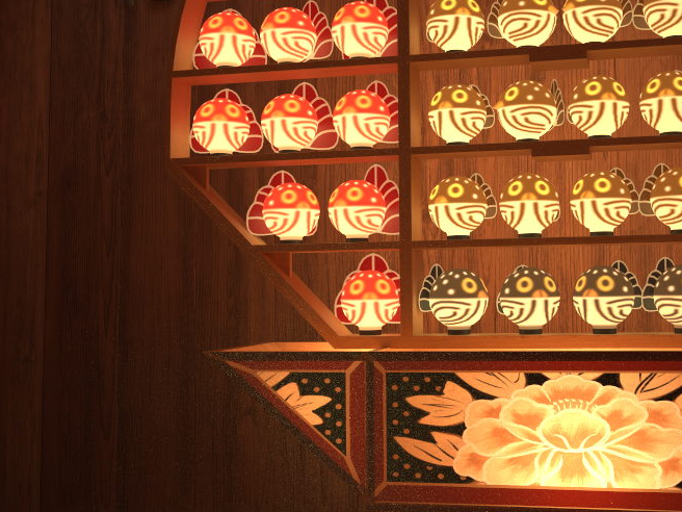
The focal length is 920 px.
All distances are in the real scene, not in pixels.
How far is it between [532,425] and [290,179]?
35.1 inches

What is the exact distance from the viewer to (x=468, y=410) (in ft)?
6.42

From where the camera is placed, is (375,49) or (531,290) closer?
(531,290)

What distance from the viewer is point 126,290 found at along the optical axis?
308 cm

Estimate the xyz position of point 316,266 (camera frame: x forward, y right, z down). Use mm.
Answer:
(2878, -73, 33)

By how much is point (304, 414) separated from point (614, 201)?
83cm

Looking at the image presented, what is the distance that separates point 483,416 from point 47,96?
1.98 metres

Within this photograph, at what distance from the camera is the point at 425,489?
1982 mm

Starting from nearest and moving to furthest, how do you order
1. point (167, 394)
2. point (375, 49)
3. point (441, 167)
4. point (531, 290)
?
point (531, 290)
point (375, 49)
point (441, 167)
point (167, 394)

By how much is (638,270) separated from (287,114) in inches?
43.3

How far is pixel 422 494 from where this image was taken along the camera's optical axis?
198cm

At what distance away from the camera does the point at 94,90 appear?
3.15 meters

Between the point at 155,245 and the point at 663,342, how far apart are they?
67.6 inches

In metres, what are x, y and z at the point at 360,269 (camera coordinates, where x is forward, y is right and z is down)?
(2.30, 0.05, 0.03)

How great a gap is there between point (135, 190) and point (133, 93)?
323 mm

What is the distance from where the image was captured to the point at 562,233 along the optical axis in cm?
264

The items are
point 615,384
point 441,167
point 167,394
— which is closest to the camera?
point 615,384

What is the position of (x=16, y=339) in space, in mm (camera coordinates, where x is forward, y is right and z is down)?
(3044, -1003, 257)

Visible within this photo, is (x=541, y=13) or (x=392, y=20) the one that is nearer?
(x=541, y=13)

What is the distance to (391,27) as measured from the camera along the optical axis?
2281 mm

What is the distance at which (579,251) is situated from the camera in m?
2.62

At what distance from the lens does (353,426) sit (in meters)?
2.04

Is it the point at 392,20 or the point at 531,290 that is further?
the point at 392,20
